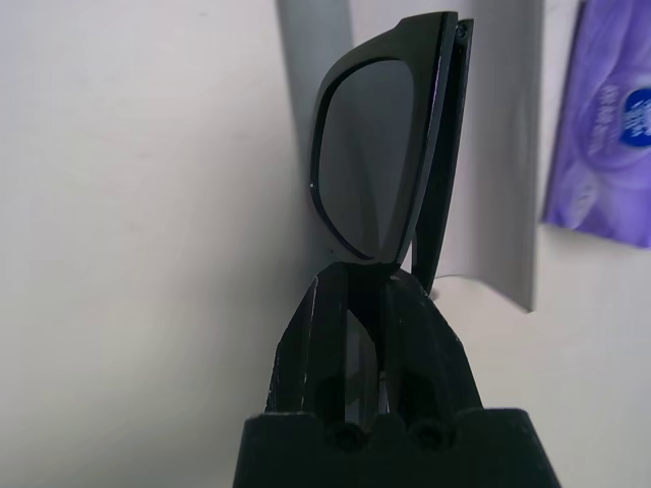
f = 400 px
How much distance separates the camera from the point at (229, 204)? Measure in inches. Number only.
Answer:
6.8
In this picture, how far from the camera is the point at (541, 158)? Measure in inches. Number only.
Answer:
8.7
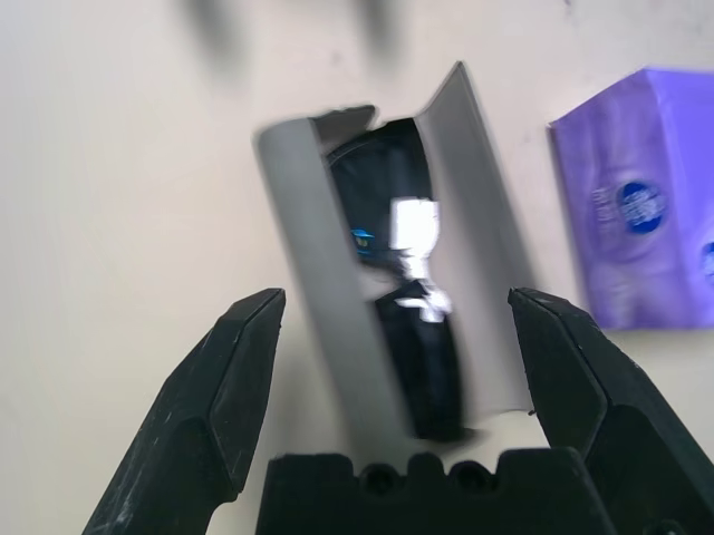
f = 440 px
How much distance separates the camera from the purple tissue box located at (647, 222)? Measure in inches. Number only.
Answer:
7.9
In this picture, how far from the camera is the point at (557, 427)? Measure in inches. Number only.
Answer:
3.6
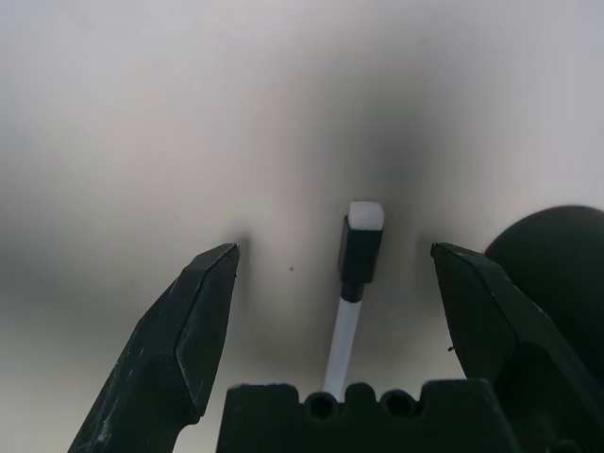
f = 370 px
How much distance separates the camera from the thin white pen located at (355, 293)? Measure in inches. Number only.
Answer:
5.8
In this picture, how far from the camera is the point at (222, 215)? Measure in inches. Number only.
Answer:
5.4
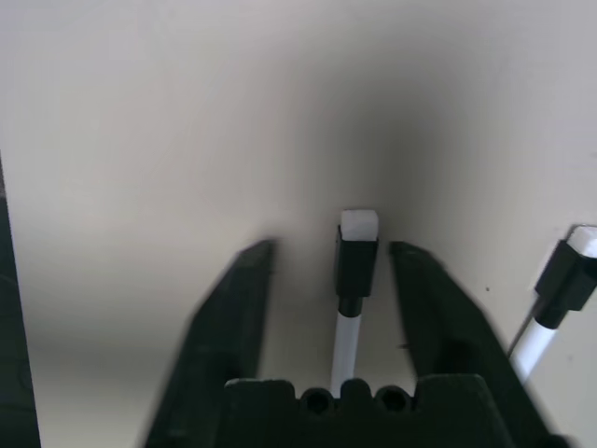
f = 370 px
How much distance separates the camera from the point at (519, 323)? Measure in inches. Number only.
Answer:
5.9
In this picture, how far from the camera is the thin white pen located at (354, 280)? Measure in inches. Number only.
Answer:
5.2
